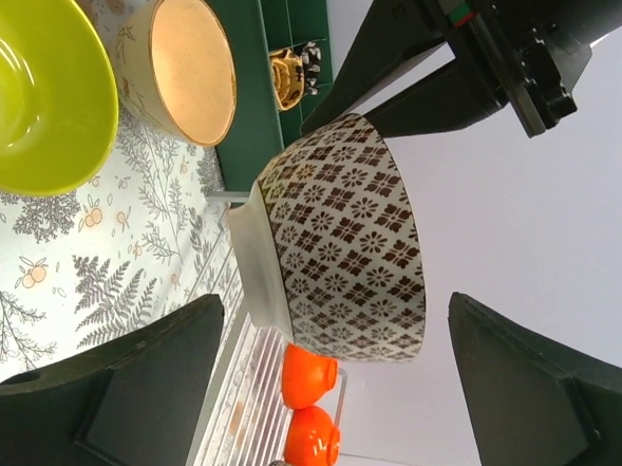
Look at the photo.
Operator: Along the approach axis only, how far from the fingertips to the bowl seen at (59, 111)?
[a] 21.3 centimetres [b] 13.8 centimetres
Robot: b
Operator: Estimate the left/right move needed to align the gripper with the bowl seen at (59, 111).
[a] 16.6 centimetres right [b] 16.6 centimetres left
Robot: b
